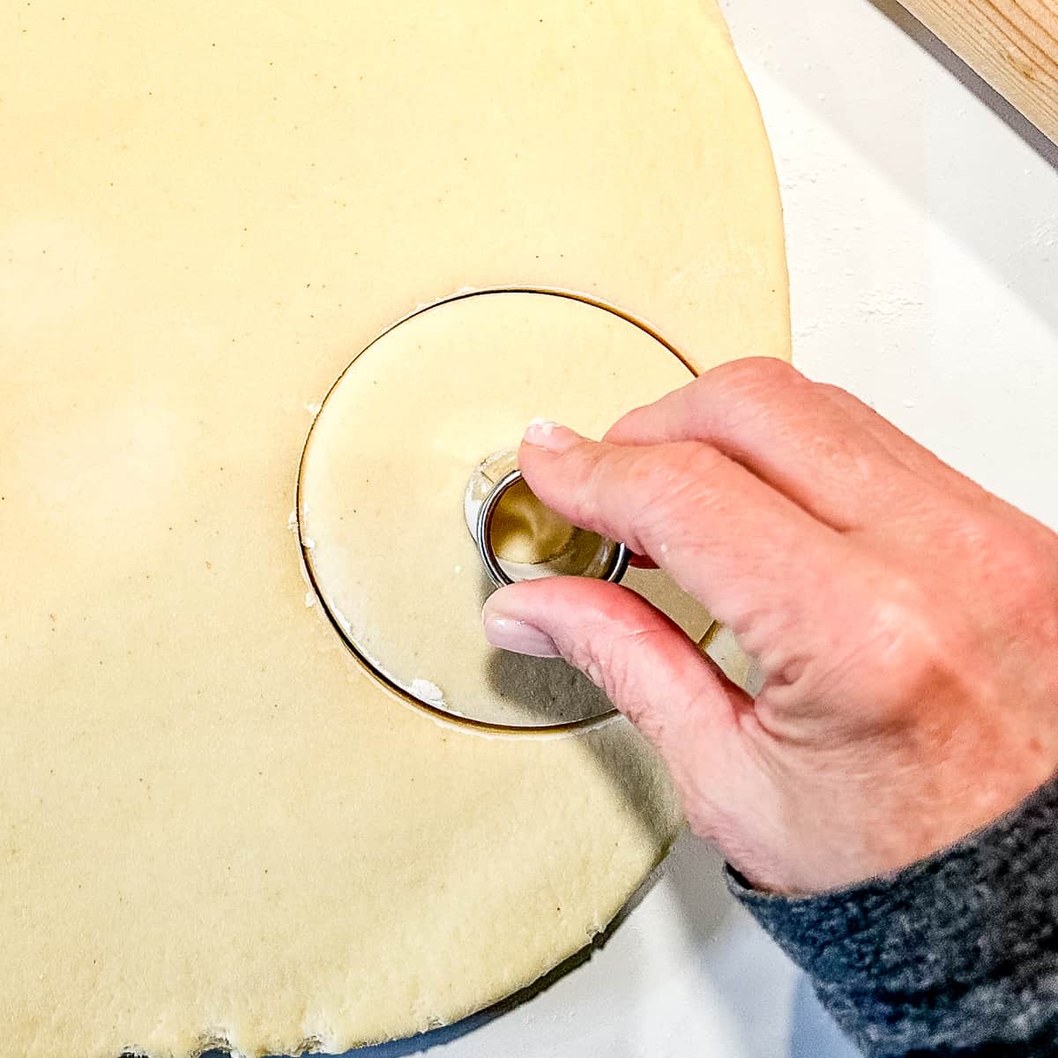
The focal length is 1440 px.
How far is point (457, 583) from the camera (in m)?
0.240
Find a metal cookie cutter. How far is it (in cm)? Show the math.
Position in the image: (557, 562)
Edge pixels: (466, 491), (617, 582)
Apparent size = √((617 - 466)² + (582 - 491)²) = 176 px
True size ≈ 2.9 cm
Depth = focal length × true size / apparent size = 1440 × 2.9 / 176 = 23.7 cm
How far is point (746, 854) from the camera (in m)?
0.198
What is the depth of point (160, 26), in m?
0.250
